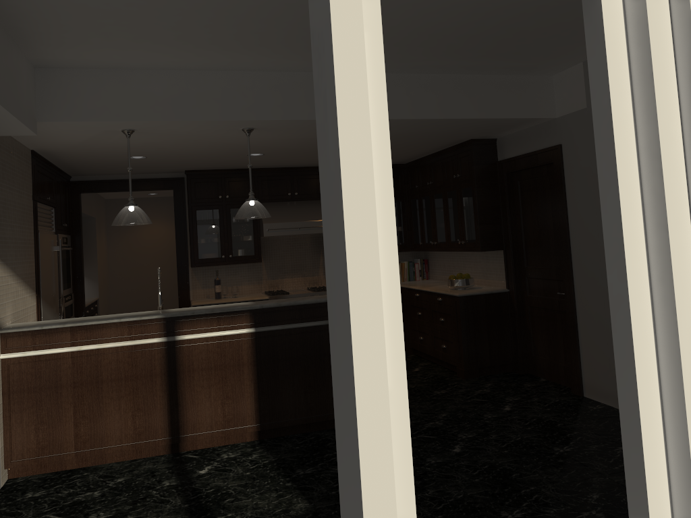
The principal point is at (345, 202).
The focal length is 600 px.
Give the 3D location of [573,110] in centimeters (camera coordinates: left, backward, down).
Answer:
(-207, -540, -84)

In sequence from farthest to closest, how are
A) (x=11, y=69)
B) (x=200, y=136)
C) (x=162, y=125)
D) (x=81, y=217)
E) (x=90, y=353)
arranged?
(x=81, y=217), (x=200, y=136), (x=162, y=125), (x=90, y=353), (x=11, y=69)

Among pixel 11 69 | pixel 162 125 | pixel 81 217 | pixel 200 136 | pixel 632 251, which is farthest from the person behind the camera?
pixel 81 217

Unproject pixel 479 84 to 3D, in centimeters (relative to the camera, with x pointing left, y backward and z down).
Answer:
(-123, -545, -108)

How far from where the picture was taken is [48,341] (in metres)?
4.40

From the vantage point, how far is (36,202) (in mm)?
5626

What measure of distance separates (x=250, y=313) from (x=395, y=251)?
382cm

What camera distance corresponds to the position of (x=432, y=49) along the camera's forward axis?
4619 millimetres

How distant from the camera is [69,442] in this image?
14.4 feet

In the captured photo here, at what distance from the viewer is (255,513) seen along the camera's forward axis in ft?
11.5

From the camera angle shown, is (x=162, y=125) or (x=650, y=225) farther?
(x=162, y=125)

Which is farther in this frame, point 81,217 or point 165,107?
point 81,217

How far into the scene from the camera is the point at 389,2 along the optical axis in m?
3.63

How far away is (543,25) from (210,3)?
2.32m

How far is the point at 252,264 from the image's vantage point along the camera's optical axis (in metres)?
8.12

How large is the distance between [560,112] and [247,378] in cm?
369

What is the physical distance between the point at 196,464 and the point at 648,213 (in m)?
3.99

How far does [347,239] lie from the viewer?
1081 millimetres

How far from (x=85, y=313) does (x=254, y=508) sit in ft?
16.1

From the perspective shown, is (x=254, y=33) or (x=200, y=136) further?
(x=200, y=136)

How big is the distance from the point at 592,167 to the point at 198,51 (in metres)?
3.43

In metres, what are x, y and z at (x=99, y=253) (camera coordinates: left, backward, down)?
(4.02, -9.73, 0.83)

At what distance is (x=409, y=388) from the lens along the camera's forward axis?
20.1 ft
